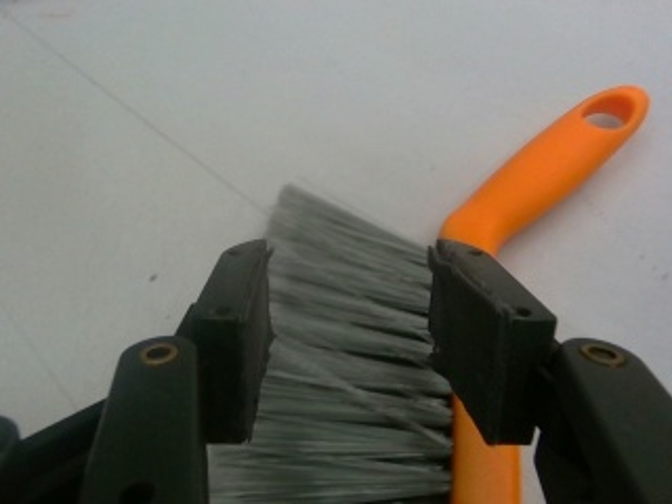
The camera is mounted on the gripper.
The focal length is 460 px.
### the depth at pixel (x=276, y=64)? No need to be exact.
0.23 metres

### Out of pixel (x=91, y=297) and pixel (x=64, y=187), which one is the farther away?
pixel (x=64, y=187)

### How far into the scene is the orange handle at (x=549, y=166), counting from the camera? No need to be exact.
0.17 metres

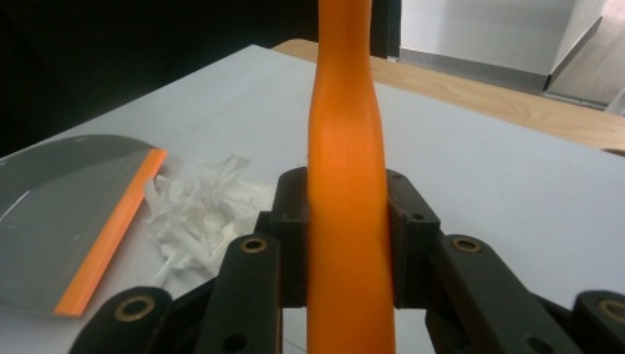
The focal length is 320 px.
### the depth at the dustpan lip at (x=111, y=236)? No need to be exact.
0.27 metres

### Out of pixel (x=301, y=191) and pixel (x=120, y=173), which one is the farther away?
pixel (x=120, y=173)

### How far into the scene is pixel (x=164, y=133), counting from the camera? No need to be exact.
0.40 metres

